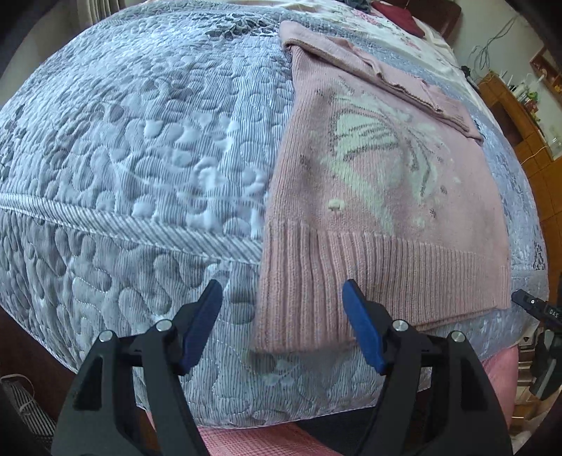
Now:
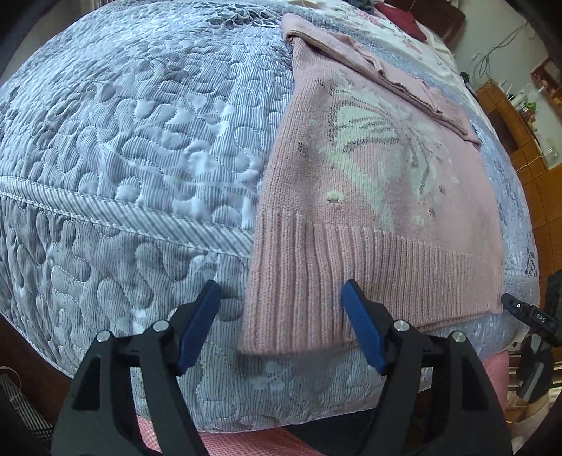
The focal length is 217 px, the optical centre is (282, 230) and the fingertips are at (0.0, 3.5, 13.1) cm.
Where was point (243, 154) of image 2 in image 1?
[250, 169]
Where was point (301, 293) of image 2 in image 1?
[307, 296]
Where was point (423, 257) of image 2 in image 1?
[425, 257]
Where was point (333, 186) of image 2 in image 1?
[334, 194]
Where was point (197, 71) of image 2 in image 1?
[201, 88]
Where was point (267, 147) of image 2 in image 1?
[271, 161]
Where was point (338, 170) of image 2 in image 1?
[339, 179]
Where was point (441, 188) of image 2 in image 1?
[442, 188]
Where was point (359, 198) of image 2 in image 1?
[359, 205]
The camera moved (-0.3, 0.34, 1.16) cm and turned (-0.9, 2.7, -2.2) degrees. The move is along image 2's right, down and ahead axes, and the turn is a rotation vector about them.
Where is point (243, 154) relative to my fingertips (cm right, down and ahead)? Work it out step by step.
Same point in image 1: (250, 169)
Lens distortion: small
Corrected for the turn = (250, 169) rotated by (0.9, -2.7, 2.2) degrees = (242, 163)
Parallax in y = 163 - 154 = 9 px, too small to triangulate
Depth by eye ~ 14.2 cm
Right of the camera ~ -2.7 cm
Down from the camera ~ -5.3 cm
Offset = (right, down, depth) - fingertips = (-2.7, -5.3, 14.2) - (0.0, 3.5, 13.1) = (-2.7, -8.8, 1.1) cm
Is that point where the fingertips would close? no
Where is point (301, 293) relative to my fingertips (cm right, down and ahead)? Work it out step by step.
Same point in image 1: (307, 296)
Lens distortion: small
Corrected for the turn = (307, 296) rotated by (0.9, -2.7, 2.2) degrees = (294, 293)
Parallax in x = 294 - 301 = -7 px, too small to triangulate
Depth by eye ~ 11.2 cm
Right of the camera = (x - centre x) * depth / focal length = (301 - 282) * 11.2 / 217 = 1.0 cm
Down from the camera = (y - centre y) * depth / focal length = (293 - 230) * 11.2 / 217 = 3.3 cm
Offset = (right, down, depth) - fingertips = (1.0, 3.3, 11.2) - (0.0, 3.5, 13.1) = (1.0, -0.2, -1.9) cm
Is that point where the fingertips would close? yes
